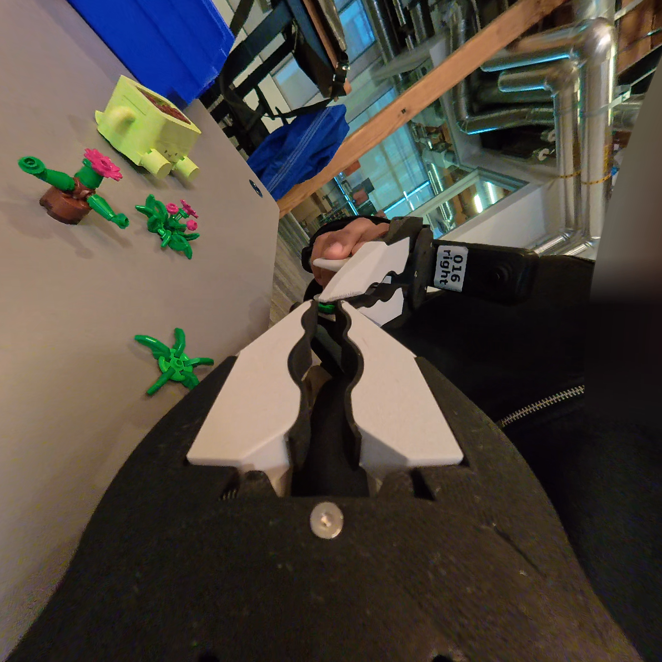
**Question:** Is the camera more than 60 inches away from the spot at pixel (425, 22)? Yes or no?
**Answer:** Yes.

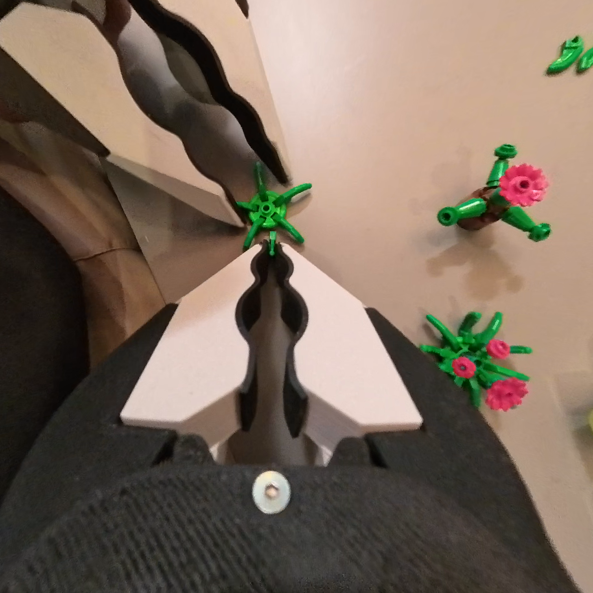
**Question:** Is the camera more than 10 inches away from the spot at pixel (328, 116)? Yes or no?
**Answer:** No.

